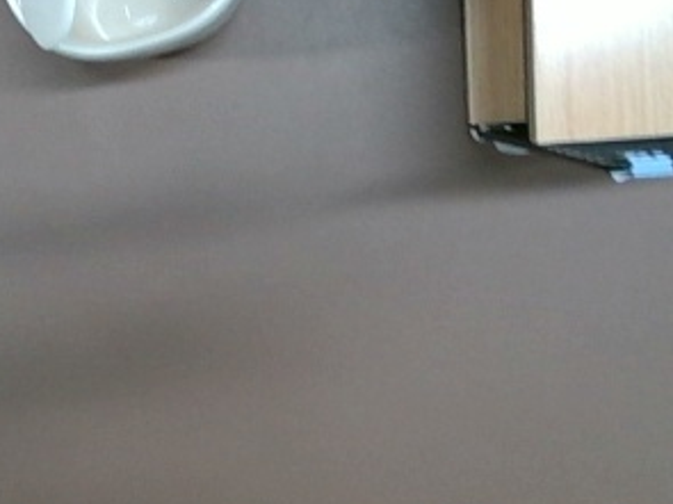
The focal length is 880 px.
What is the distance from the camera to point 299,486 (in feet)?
2.074

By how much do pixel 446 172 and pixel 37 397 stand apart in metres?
0.325

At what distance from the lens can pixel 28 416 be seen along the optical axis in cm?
61.3

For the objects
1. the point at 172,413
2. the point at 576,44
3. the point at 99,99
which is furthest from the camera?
the point at 172,413

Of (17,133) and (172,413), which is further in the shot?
(172,413)

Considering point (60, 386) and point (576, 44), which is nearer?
point (576, 44)

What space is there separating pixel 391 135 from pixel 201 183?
0.131 meters

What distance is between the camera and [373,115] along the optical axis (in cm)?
58.8

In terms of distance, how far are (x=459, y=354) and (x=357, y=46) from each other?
222 millimetres

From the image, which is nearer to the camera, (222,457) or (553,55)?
(553,55)

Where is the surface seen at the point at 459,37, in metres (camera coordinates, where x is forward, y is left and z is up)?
(0.581, -0.079, 0.141)

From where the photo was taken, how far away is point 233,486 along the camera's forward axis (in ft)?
2.066

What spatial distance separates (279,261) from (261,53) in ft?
0.461

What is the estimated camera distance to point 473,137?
23.39 inches

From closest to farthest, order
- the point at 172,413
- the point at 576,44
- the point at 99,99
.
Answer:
the point at 576,44 → the point at 99,99 → the point at 172,413

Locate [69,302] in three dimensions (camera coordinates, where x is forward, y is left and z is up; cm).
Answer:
(59.9, 18.6, -3.5)

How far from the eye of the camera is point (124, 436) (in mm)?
619

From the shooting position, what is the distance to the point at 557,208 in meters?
0.606

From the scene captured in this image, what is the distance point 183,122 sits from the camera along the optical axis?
0.581m

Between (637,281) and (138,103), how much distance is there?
0.358 m

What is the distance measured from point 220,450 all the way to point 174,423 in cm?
3.8

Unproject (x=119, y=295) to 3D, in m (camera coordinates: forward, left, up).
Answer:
(0.601, 0.151, -0.030)

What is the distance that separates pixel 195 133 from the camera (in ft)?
1.913
